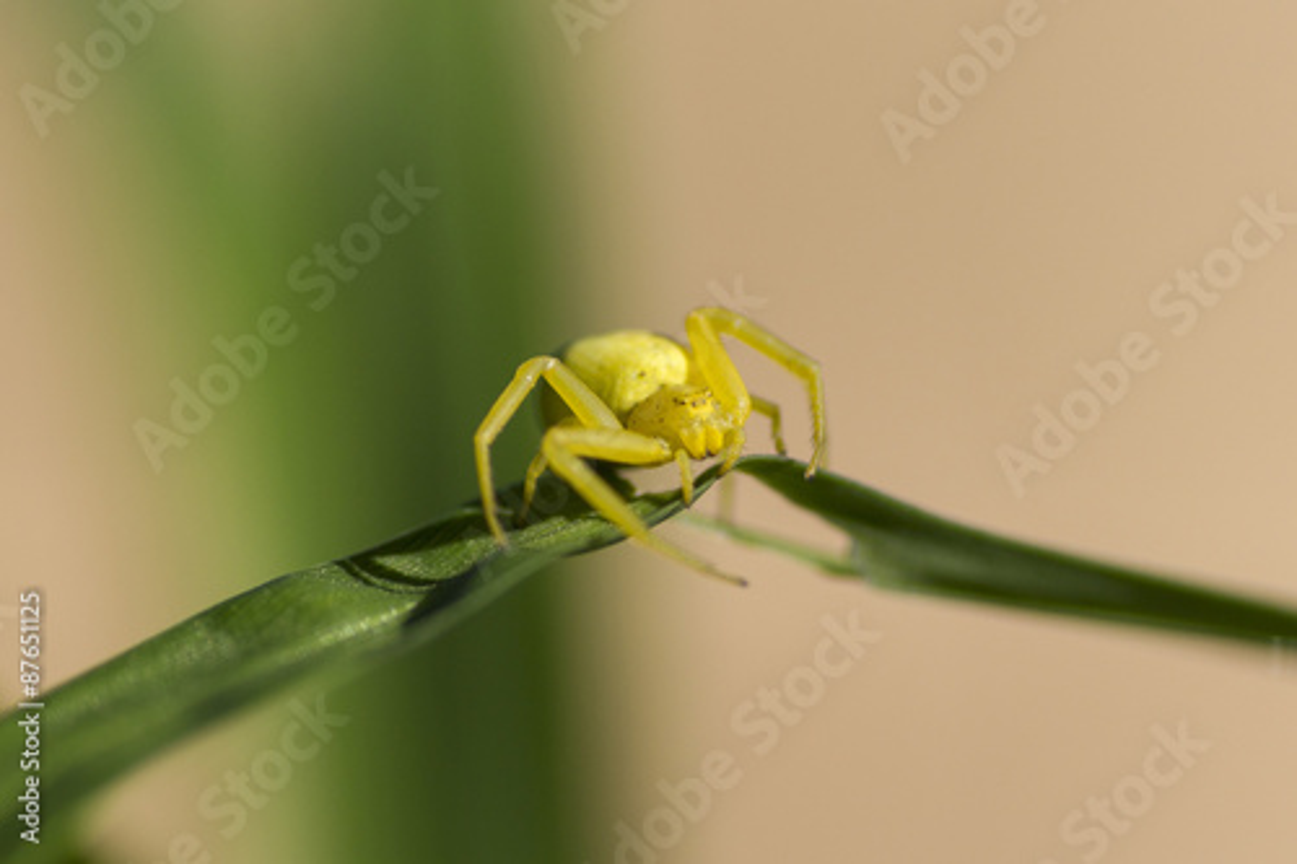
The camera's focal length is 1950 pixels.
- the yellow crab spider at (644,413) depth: 78 mm.
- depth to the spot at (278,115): 74 mm.
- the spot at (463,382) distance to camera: 72 mm.
